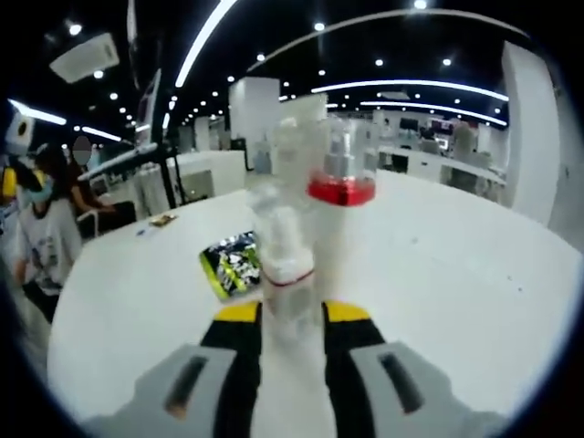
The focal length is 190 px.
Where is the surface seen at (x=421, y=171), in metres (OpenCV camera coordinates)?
(1.347, -0.489, 1.630)

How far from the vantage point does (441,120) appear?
2.961m

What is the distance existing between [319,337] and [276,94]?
16.588ft

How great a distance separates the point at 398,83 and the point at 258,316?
563.2 cm

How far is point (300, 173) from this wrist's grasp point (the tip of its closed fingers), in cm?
8.7

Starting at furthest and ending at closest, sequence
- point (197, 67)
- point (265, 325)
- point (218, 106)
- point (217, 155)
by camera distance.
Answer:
point (218, 106) > point (197, 67) > point (217, 155) > point (265, 325)

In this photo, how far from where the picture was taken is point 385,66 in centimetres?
289.6

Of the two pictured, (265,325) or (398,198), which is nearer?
(265,325)

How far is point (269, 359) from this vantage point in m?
0.123

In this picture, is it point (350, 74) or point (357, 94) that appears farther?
point (357, 94)

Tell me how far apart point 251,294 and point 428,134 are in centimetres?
489.7

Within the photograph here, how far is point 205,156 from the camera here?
1.816m

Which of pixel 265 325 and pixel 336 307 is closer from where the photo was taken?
pixel 336 307

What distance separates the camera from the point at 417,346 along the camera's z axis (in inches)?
4.45

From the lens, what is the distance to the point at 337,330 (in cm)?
7.5

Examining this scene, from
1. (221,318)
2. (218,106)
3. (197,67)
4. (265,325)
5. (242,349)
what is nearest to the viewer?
(242,349)

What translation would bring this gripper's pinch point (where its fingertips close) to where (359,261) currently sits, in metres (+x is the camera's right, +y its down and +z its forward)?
(0.076, 0.002, 0.109)

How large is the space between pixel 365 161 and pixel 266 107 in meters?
4.786

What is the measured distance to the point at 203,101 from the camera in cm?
425.9

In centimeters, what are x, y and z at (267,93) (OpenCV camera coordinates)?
(-60.2, -303.2, 392.6)

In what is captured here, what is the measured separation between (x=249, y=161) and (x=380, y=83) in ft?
13.196

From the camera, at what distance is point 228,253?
26.0 centimetres

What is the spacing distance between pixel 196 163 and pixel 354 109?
16.940ft

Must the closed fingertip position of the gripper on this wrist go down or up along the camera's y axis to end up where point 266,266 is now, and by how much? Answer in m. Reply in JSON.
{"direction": "up", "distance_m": 0.029}

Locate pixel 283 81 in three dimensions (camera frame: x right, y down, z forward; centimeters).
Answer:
(-25.7, -381.4, 436.3)

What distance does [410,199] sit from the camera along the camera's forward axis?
1.471 feet

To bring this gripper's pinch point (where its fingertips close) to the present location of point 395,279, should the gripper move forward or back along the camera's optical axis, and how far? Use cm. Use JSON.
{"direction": "forward", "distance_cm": 7.0}
